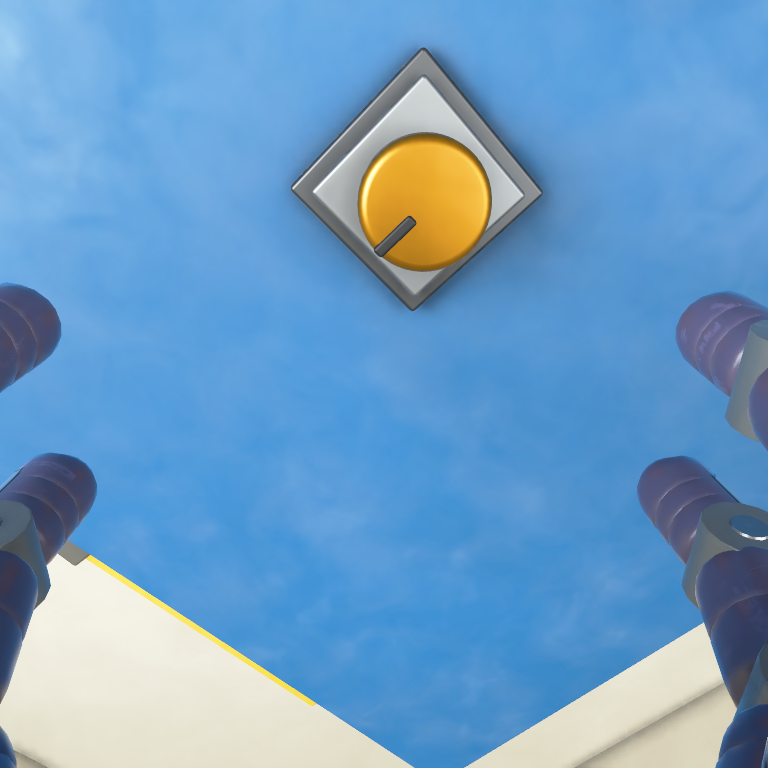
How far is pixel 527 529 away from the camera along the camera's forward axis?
0.37 m

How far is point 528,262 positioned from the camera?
29.9 cm

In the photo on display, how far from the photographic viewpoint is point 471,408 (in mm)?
333

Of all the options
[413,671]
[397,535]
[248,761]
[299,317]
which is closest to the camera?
[299,317]

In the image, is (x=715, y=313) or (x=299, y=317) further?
(x=299, y=317)

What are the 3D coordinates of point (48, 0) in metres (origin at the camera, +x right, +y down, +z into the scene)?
(-0.133, -0.152, 0.249)

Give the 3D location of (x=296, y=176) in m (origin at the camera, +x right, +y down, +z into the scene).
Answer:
(-0.039, -0.093, 0.280)

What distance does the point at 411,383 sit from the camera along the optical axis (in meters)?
0.33

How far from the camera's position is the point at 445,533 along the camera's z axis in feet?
1.21

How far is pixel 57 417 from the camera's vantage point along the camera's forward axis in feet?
1.08

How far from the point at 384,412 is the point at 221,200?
0.434 ft

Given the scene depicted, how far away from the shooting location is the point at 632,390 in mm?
330

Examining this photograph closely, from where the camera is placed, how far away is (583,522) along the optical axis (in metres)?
0.37

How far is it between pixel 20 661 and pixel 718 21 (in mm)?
1702

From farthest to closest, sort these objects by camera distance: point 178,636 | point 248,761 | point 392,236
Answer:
point 248,761 > point 178,636 > point 392,236

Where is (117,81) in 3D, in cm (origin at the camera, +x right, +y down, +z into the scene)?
(-11.1, -12.6, 26.2)

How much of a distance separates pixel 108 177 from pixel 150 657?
1415 millimetres

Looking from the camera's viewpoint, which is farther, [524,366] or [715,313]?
[524,366]

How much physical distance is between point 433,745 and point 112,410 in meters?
0.33

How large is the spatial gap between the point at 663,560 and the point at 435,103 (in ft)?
0.97

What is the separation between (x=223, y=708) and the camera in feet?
4.94

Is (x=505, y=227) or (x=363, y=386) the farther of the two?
(x=363, y=386)

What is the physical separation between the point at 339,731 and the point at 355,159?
161.1cm
